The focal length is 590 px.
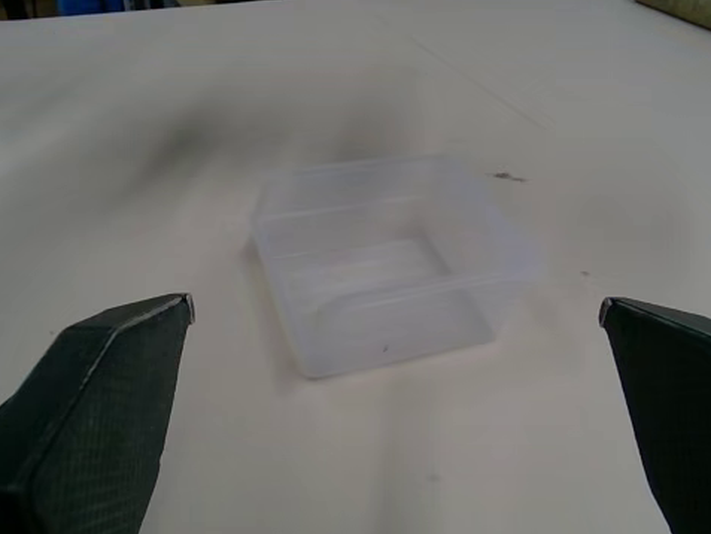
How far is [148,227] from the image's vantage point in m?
0.328

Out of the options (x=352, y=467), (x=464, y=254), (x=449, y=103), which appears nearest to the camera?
(x=352, y=467)

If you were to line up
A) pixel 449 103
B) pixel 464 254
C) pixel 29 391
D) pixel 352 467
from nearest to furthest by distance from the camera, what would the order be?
pixel 29 391 < pixel 352 467 < pixel 464 254 < pixel 449 103

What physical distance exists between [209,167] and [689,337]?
1.123 feet

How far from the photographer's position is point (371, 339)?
0.785 ft

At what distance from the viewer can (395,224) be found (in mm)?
332

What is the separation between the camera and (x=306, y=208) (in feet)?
0.987

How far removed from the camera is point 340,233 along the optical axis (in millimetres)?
320

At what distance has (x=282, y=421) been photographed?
0.760 ft

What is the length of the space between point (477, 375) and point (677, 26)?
63.0 centimetres

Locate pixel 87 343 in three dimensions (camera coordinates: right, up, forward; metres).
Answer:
(-0.032, -0.009, 0.070)

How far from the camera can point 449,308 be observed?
9.53 inches

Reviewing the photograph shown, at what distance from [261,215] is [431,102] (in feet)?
0.798

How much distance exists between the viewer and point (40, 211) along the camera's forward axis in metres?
0.338

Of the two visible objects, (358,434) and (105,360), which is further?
(358,434)

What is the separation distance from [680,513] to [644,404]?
0.016 m

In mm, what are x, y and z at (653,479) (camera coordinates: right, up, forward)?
(43, -31, 83)

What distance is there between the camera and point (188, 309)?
0.103 metres

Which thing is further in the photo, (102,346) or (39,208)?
(39,208)

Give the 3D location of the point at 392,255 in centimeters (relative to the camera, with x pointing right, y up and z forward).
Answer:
(2.0, 0.7, 31.8)

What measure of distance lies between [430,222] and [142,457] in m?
0.273

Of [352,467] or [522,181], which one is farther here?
[522,181]

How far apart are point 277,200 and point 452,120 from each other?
216 millimetres
